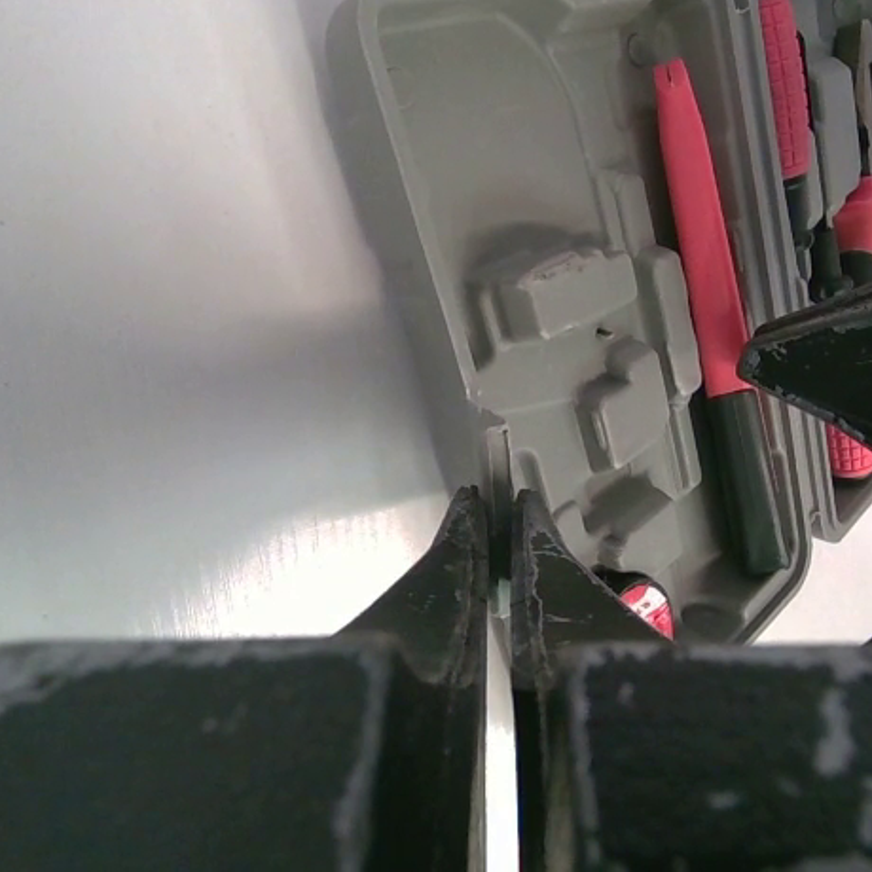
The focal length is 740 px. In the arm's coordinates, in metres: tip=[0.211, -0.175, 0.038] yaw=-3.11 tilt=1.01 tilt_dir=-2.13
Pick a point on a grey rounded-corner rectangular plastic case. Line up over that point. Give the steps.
Grey rounded-corner rectangular plastic case: at (493, 118)
Where the gripper would land: (413, 488)
Gap right in the image ≈ 0.021 m
Gap up in the image ≈ 0.086 m
Image right, in the arm's axes = (cos(yaw), sin(yaw)) = (cos(-3.11), sin(-3.11)) = (-1.000, -0.032)
Image up, in the arm's axes = (-sin(yaw), cos(yaw)) = (0.032, -1.000)
Move = gap right * image right + gap up * image up = 0.021 * (-1.000, -0.032) + 0.086 * (0.032, -1.000) = (-0.018, -0.087) m
New position = tip + move = (0.211, -0.175) + (-0.018, -0.087) = (0.193, -0.262) m
Length of the move = sqrt((-0.018)^2 + (-0.087)^2) = 0.089 m
Lined up before moving (within 0.02 m)? 0.089 >= 0.02, so no
